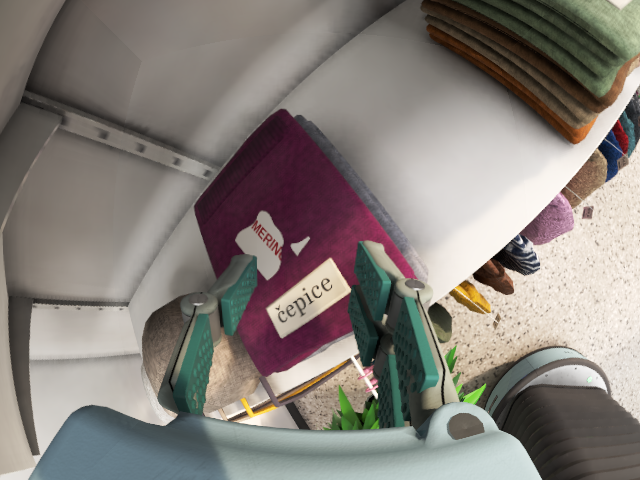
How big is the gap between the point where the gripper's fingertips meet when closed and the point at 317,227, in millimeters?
72

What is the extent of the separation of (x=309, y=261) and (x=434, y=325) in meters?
0.303

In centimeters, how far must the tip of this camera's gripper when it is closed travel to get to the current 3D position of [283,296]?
7.3

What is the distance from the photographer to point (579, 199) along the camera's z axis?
0.379 metres

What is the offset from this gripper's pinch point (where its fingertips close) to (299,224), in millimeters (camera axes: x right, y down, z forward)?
(-8, -36, 72)

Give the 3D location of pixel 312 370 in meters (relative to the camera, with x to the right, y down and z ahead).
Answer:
(-0.008, 0.137, 0.253)

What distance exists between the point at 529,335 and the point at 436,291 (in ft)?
3.142

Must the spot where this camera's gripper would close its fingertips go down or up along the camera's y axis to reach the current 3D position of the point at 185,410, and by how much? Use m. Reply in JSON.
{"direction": "down", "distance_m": 0.019}

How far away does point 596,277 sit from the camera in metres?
0.628

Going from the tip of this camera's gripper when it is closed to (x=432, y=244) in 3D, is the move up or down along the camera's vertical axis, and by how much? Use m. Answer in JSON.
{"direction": "up", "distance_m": 0.021}

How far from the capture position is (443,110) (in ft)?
0.726

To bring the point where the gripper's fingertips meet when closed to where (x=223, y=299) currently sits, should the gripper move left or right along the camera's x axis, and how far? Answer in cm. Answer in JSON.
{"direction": "left", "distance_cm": 2.9}

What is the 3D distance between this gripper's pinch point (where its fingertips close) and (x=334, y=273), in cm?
5.3

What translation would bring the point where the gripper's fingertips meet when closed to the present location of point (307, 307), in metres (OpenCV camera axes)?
(-0.001, 0.024, 0.057)

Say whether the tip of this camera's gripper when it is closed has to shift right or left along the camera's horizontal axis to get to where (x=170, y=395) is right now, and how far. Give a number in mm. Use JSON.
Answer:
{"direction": "left", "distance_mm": 32}

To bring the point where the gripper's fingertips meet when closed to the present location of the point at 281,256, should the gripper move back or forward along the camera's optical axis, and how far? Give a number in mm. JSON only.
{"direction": "forward", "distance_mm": 76}

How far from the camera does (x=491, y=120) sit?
0.197m

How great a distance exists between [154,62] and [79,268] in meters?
0.394

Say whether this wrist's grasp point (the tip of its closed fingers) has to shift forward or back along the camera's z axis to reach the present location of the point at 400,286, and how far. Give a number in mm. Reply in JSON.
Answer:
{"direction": "back", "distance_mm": 39}

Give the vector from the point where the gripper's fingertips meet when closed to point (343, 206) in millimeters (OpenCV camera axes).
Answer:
(24, -48, 56)
